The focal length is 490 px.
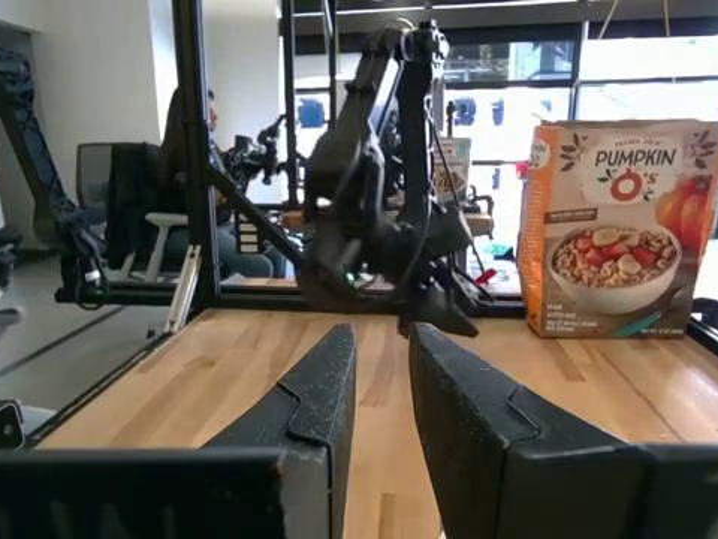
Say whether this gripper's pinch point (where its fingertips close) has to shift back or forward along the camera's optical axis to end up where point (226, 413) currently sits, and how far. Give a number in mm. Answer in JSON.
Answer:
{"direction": "forward", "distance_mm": 376}

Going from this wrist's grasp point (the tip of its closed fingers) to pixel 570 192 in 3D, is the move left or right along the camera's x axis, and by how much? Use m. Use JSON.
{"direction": "right", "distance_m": 0.259}

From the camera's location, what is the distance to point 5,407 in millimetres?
404

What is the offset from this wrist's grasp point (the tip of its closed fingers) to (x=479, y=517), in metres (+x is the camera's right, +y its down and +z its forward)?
(0.009, 0.017, -0.039)

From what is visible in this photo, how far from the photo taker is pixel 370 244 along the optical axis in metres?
0.50

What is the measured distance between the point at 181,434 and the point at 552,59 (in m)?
4.75

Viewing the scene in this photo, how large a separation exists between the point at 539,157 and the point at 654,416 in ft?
1.09

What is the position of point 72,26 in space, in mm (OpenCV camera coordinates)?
(-2086, -1769, 3477)

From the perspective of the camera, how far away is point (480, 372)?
8.1 cm

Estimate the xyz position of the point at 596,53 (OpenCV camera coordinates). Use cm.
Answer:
(208.6, -190.4, 431.8)

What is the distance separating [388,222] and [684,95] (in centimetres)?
503.1

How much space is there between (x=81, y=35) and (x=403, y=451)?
13.608 ft

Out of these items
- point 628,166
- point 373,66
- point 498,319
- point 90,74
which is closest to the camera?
point 373,66

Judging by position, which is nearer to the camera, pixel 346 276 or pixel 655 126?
pixel 346 276

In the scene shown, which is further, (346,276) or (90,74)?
(90,74)

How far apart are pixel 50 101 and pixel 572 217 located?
4136 millimetres

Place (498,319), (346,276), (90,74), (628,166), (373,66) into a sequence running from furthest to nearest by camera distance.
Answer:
(90,74)
(498,319)
(628,166)
(373,66)
(346,276)

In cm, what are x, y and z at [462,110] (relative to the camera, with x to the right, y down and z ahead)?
(92.2, -141.7, 436.4)

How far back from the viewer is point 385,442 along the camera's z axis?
1.446 ft

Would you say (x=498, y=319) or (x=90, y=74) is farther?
(x=90, y=74)

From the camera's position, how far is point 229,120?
3.55m

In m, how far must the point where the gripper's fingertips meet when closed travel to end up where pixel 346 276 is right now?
0.37

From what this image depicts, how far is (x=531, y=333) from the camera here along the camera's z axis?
0.70m

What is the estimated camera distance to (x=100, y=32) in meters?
3.50

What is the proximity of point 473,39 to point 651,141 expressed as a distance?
4.19 meters

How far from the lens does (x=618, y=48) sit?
430.7 cm

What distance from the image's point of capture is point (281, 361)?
60.9 centimetres
